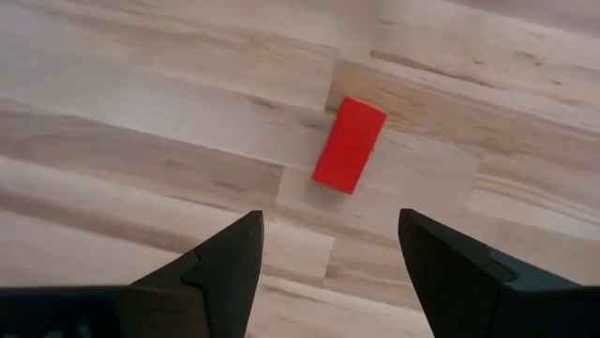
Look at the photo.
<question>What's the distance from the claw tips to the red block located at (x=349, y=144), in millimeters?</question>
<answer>104 mm</answer>
